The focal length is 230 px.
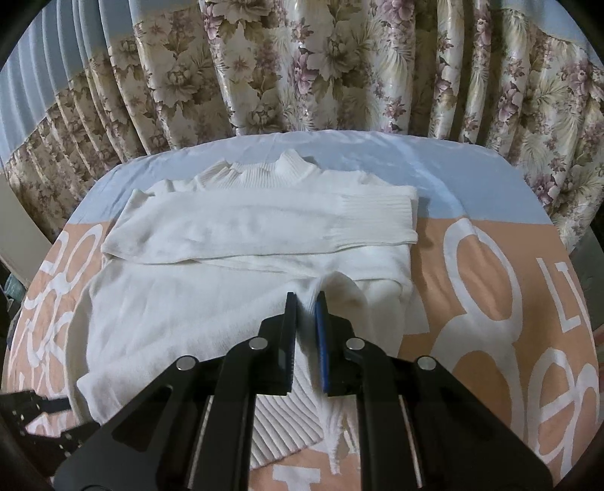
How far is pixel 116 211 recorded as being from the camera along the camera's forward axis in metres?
0.35

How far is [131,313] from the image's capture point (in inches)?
7.85

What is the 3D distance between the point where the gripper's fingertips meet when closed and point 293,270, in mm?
88

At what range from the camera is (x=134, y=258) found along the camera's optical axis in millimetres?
241

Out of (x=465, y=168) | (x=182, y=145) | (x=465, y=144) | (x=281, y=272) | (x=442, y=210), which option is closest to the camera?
(x=281, y=272)

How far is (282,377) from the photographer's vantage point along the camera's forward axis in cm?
6.7

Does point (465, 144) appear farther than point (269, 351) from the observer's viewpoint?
Yes

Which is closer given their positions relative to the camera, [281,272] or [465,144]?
[281,272]

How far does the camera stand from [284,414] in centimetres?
12.0

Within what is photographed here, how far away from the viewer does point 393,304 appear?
7.08 inches

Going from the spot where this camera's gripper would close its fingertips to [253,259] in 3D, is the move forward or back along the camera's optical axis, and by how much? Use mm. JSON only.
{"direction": "forward", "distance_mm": 97}

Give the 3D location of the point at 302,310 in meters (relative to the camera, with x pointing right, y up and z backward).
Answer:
(0.000, -0.036, -0.118)

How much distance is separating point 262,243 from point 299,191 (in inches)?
3.71

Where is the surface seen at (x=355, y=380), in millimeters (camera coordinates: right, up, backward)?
(18, -46, -66)

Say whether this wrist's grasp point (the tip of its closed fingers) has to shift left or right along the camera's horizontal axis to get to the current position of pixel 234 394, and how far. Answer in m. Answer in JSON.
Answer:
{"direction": "left", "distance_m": 0.020}

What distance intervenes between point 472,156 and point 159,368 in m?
0.57

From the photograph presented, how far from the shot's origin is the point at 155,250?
24.5 cm

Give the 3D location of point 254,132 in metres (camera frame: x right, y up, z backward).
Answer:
(-0.145, 0.329, -0.640)

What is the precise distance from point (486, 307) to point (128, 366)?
0.36 m

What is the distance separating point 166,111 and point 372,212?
2.114 ft

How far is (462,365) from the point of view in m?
0.14

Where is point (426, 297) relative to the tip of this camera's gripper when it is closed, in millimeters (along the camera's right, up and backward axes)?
(115, -15, -63)

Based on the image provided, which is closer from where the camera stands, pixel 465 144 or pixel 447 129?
pixel 465 144

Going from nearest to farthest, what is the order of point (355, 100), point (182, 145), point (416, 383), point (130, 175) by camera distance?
point (416, 383) < point (130, 175) < point (355, 100) < point (182, 145)

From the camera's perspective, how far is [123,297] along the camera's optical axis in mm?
213

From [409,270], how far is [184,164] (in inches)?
17.18

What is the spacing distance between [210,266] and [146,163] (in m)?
0.40
